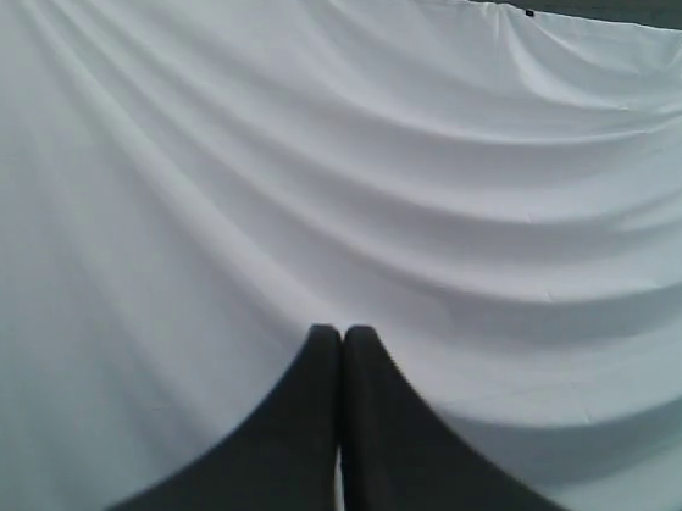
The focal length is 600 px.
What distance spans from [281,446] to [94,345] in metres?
0.814

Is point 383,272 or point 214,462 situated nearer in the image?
point 214,462

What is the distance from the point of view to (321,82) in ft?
2.837

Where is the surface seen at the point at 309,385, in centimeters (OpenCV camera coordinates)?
(-0.5, 2.0, 9.2)

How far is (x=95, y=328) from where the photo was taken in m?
0.811

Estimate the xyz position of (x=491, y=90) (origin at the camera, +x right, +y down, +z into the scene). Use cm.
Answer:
(23.1, -25.4, 92.2)

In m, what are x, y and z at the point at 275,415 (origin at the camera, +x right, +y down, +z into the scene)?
(-0.009, 0.022, 0.083)

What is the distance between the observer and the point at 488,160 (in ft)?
3.040

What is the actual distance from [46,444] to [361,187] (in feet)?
1.814

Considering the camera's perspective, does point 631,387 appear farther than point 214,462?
Yes

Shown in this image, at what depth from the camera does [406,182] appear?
0.903 meters

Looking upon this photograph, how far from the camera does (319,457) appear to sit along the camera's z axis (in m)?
0.072

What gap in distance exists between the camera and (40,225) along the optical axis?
792 millimetres

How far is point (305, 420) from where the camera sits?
81 mm

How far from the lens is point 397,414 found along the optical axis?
0.278 feet

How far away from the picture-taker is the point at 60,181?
791 mm

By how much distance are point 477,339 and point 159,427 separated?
477 millimetres

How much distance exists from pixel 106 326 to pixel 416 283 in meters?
0.437

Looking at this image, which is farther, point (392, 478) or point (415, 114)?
point (415, 114)

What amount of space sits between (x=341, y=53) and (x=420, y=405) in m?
0.855

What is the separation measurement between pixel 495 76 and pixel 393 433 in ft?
3.022
